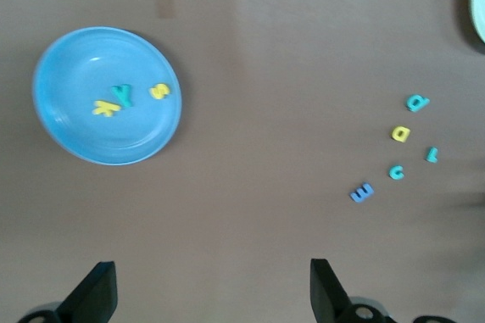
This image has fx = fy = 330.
What left-right shift would put the TCP in line with the blue plate at (79,70), in cm?
=> 21.1 cm to the left
What is the depth gap between the gripper fingertips and the blue plate at (79,70), along the approach direction only, in cm?
=> 30.9 cm
For pointing straight at the blue plate at (79,70), is the needed shift up or down in the camera frame?
=> up
